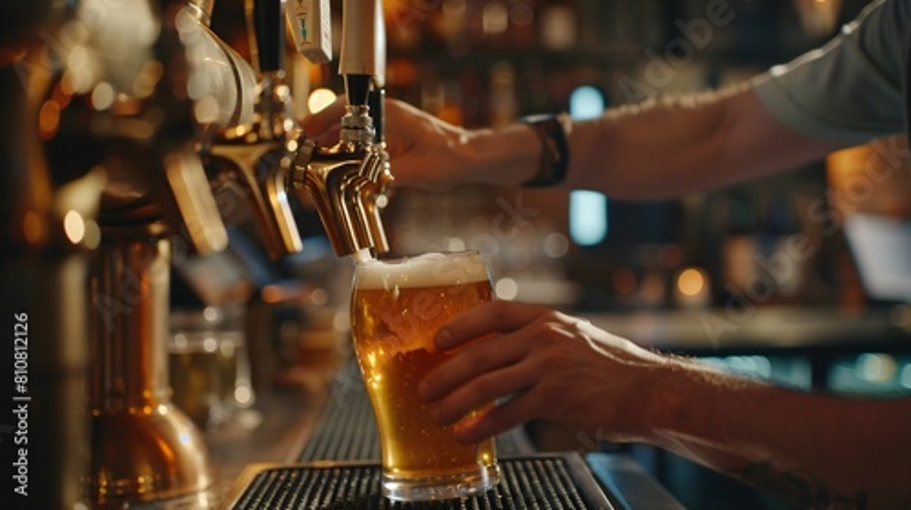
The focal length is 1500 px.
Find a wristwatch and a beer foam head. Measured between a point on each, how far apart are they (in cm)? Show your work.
Wristwatch: at (549, 148), depth ≈ 126.8 cm
Beer foam head: at (421, 270), depth ≈ 93.3 cm
Offset across the image ≈ 14.1 cm
Depth offset = 126.8 − 93.3 = 33.5 cm
Total distance = √(offset across the image² + depth offset²) = √(14.1² + 33.5²) = 36.3 cm
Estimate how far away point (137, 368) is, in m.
0.972
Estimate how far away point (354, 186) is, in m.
0.900
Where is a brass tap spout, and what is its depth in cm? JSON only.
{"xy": [257, 170], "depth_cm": 93.5}
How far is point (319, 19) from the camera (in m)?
0.906
